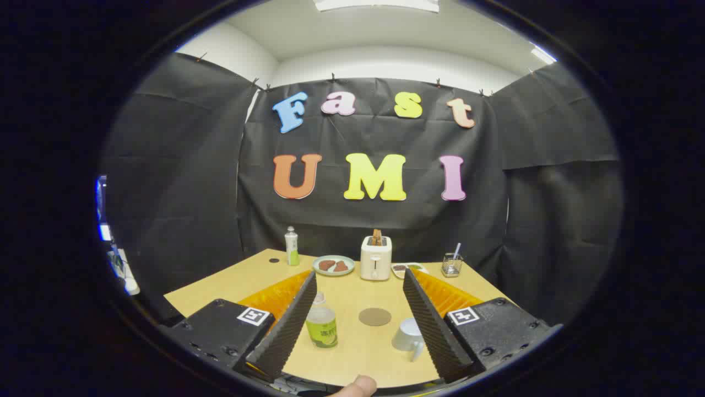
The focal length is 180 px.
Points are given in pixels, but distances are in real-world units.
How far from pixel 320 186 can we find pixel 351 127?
463 millimetres

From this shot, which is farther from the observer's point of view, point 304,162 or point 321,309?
point 304,162

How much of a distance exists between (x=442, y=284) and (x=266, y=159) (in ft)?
3.87

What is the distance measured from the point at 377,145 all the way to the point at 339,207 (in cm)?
47.3

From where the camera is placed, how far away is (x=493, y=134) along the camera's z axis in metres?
0.88

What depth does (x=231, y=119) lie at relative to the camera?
2.748ft

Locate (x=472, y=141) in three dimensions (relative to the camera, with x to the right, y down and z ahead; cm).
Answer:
(74.0, -44.3, 90.0)

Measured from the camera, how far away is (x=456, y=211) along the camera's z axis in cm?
92.6

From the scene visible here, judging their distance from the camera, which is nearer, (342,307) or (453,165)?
(342,307)

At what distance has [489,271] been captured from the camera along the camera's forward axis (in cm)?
87.0

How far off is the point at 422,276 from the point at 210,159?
1170 mm

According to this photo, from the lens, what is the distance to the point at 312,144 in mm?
1024

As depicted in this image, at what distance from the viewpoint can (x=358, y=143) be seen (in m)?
1.01

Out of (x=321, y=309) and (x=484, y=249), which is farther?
(x=484, y=249)

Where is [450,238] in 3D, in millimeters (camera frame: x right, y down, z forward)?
(545, 245, 925)

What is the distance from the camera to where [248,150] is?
0.98 meters

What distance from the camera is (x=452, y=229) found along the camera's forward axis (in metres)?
0.93

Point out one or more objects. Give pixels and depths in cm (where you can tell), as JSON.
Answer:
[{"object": "white toaster", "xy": [375, 258], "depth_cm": 67.3}, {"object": "wooden table", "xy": [352, 352]}, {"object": "glass holder", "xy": [451, 264]}, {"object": "round brown coaster", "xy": [374, 316], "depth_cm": 41.1}, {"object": "tall green-and-white bottle", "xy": [291, 246], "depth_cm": 77.6}, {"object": "white cup", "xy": [408, 336]}]
